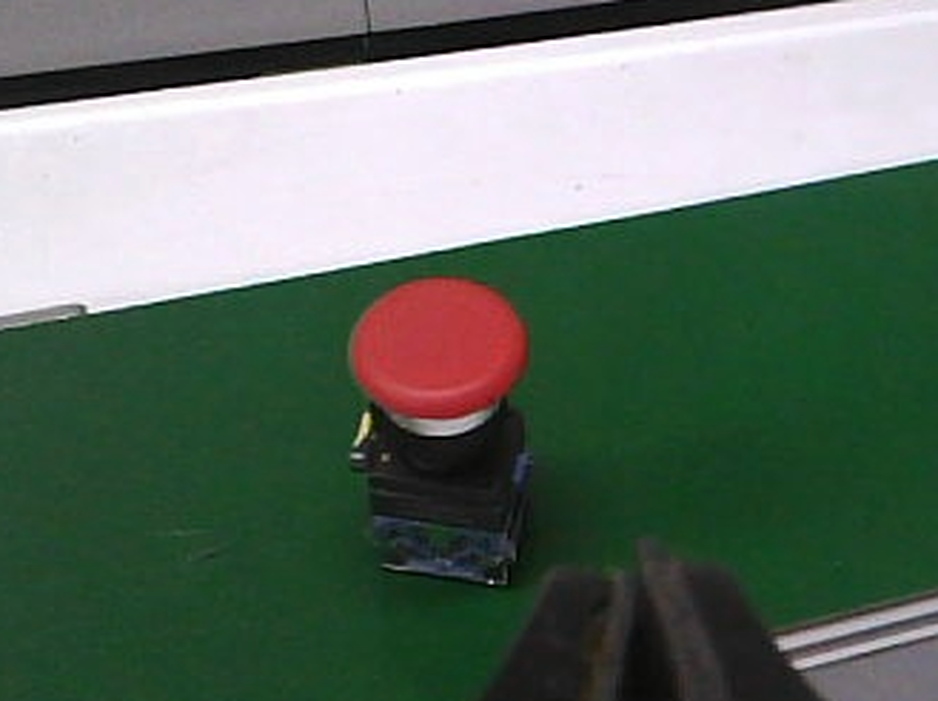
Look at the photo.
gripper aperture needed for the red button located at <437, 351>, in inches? About 1.5 in.
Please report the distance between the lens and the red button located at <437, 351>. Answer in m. About 0.298 m.
